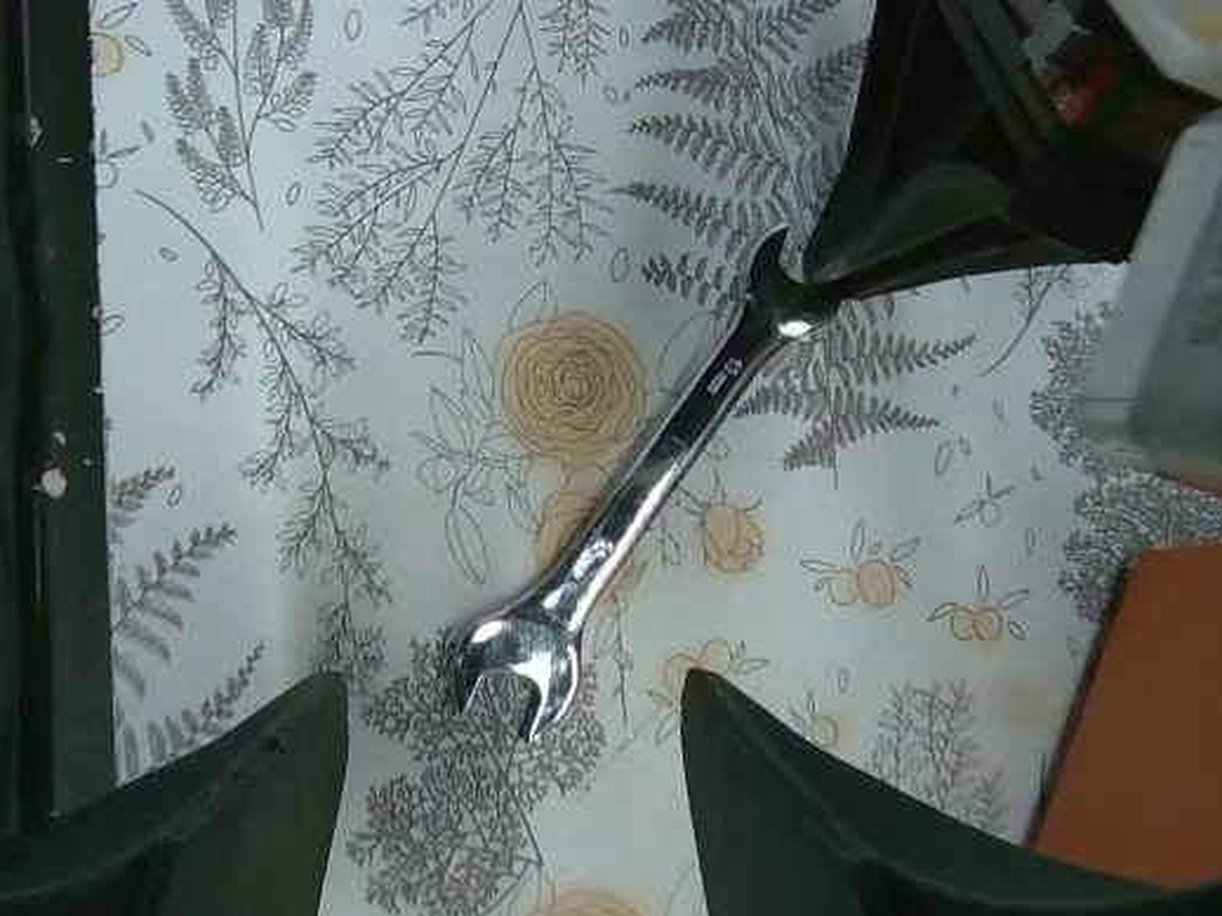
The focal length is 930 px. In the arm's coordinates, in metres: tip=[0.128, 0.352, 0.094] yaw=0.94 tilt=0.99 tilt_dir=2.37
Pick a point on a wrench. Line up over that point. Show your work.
Wrench: pixel (533, 636)
Where the gripper would land: (450, 685)
Error right in the image ~ 0.020 m
Error up in the image ~ 0.012 m
Image right, in the arm's axes = (cos(yaw), sin(yaw)) = (cos(0.94), sin(0.94)) = (0.590, 0.808)
Image up, in the arm's axes = (-sin(yaw), cos(yaw)) = (-0.808, 0.590)
Move = error right * image right + error up * image up = 0.020 * (0.590, 0.808) + 0.012 * (-0.808, 0.590) = (0.002, 0.023) m
New position = tip + move = (0.128, 0.352) + (0.002, 0.023) = (0.130, 0.375) m
Length of the move = sqrt(0.002**2 + 0.023**2) = 0.023 m
Lined up before the move (within 0.02 m)? 0.023 >= 0.02, so no
